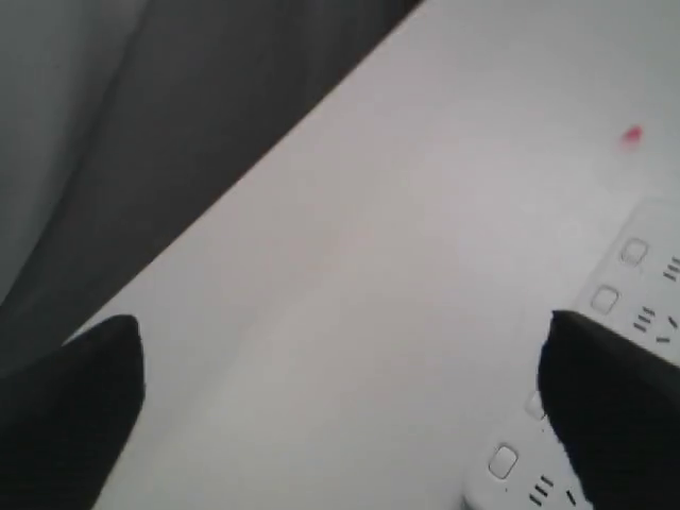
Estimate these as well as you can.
<question>how far is the strip at (638, 287) from the point at (270, 49) in real life</question>
<answer>0.702 m.</answer>
<question>What distance is the point at (625, 182) from the camera at?</question>
<answer>0.430 m.</answer>
<question>What's the range from the camera to the point at (270, 49)?</question>
<answer>0.879 m.</answer>
<question>Can you tell how far the point at (159, 370) is from the camera?</question>
<answer>0.456 m.</answer>
<question>How far away does the strip at (638, 287) sit from the point where this was shot?</question>
<answer>0.352 m.</answer>
